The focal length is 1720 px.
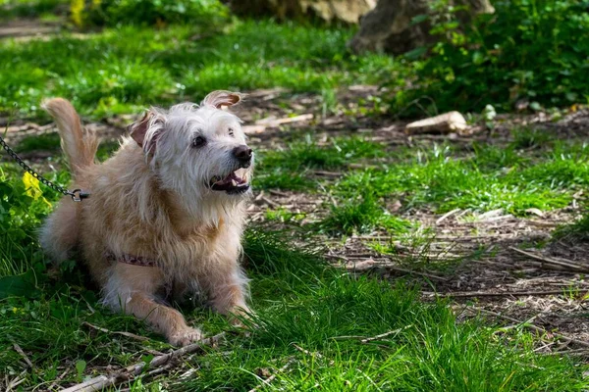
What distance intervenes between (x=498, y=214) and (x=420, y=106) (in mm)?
4548

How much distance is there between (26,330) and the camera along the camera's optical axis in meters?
7.56

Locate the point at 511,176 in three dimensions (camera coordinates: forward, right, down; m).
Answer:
(11.93, 1.51, -0.13)

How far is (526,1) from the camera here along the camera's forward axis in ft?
49.4

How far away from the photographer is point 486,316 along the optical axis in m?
7.76

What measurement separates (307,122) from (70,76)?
3.65m

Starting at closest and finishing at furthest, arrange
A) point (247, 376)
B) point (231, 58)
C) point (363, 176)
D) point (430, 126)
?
point (247, 376) → point (363, 176) → point (430, 126) → point (231, 58)

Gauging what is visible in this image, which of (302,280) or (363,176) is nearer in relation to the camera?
(302,280)

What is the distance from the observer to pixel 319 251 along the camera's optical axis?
973cm

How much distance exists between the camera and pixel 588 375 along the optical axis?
20.7ft

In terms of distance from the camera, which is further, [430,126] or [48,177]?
[430,126]

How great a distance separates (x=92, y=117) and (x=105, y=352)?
30.4ft

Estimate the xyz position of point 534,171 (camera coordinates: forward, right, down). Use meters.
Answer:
(11.93, 1.66, -0.17)

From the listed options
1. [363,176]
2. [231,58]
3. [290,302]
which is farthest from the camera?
[231,58]

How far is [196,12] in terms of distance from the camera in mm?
26076

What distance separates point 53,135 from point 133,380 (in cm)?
841

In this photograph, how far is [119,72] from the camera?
17979 mm

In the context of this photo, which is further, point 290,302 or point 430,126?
point 430,126

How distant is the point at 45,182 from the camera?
963 cm

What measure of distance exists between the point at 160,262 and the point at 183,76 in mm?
10904

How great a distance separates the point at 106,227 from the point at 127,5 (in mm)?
18321

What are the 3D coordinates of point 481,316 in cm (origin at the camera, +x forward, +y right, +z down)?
(784, 85, 55)

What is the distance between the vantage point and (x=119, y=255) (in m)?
8.48
